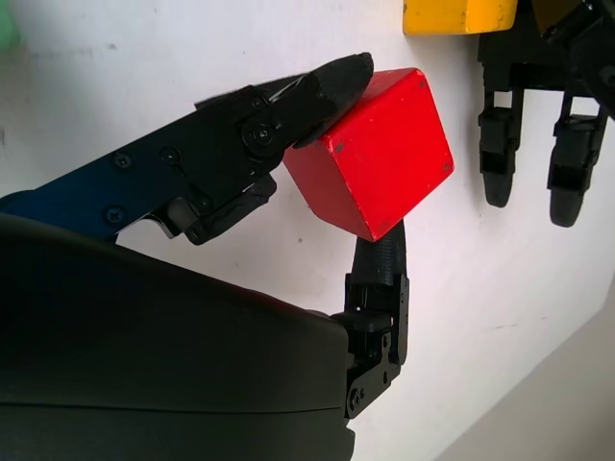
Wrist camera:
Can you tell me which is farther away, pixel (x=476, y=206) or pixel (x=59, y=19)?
pixel (x=476, y=206)
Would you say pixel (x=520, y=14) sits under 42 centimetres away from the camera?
yep
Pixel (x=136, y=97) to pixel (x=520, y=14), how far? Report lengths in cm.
23.5
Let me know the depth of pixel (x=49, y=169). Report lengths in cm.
17.2
